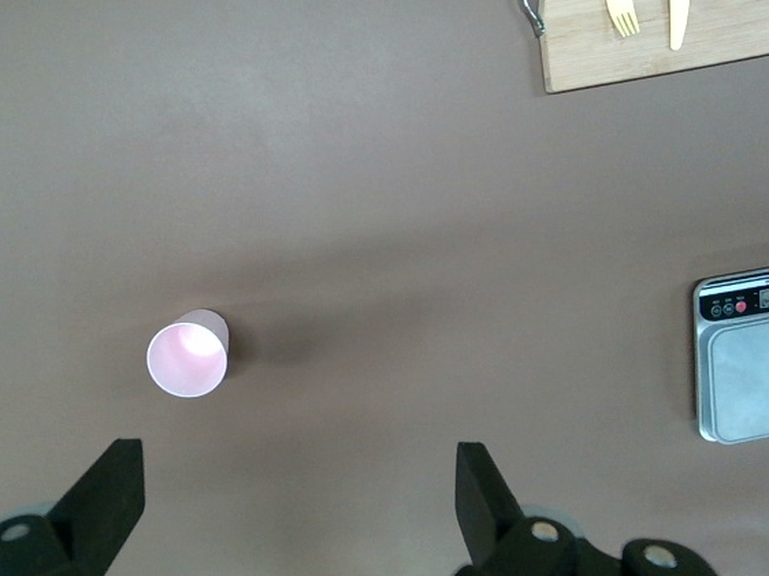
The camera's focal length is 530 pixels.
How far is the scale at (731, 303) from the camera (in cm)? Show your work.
True span ≈ 20.1 cm
Edges: (731, 274), (731, 443)
Apparent span = 443 − 274 = 169 px
Depth = focal length × true span / apparent span = 530 × 20.1 / 169 = 63.0 cm
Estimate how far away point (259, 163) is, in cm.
56.4
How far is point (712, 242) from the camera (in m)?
0.61
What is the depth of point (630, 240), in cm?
60.1
